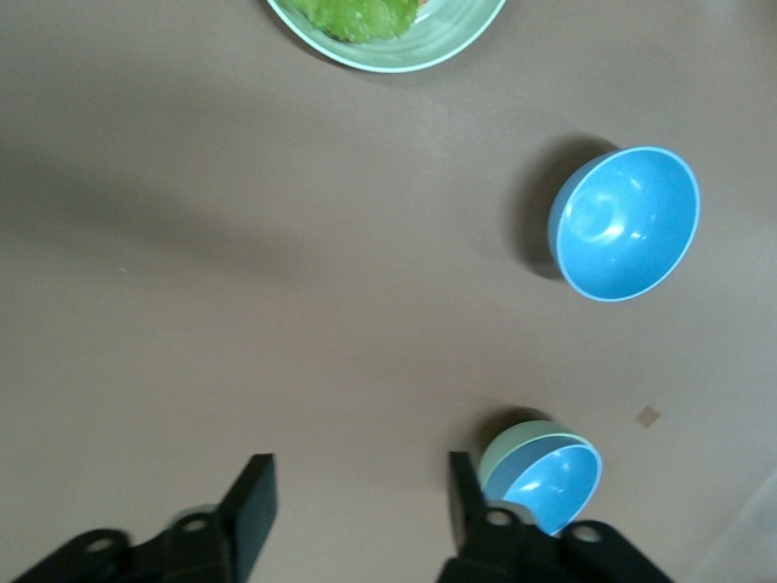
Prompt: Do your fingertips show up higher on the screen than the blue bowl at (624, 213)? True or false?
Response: false

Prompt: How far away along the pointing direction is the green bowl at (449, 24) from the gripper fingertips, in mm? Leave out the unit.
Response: 206

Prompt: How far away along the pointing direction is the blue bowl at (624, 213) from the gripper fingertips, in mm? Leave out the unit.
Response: 284

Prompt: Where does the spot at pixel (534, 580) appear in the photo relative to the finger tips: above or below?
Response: below

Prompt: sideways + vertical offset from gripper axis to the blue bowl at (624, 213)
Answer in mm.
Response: right: 227; up: 116

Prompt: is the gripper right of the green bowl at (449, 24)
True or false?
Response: false

